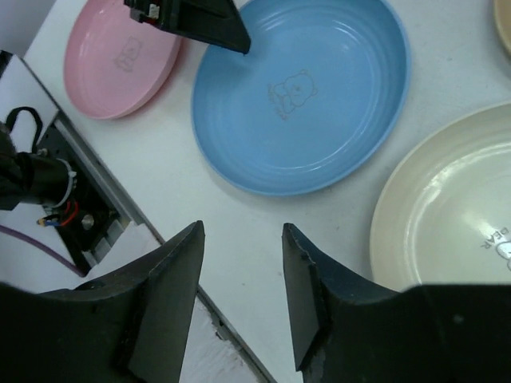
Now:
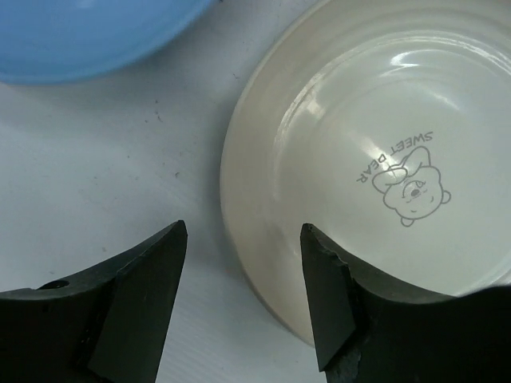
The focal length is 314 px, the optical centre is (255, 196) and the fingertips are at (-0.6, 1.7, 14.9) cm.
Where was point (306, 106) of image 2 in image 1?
[435, 194]
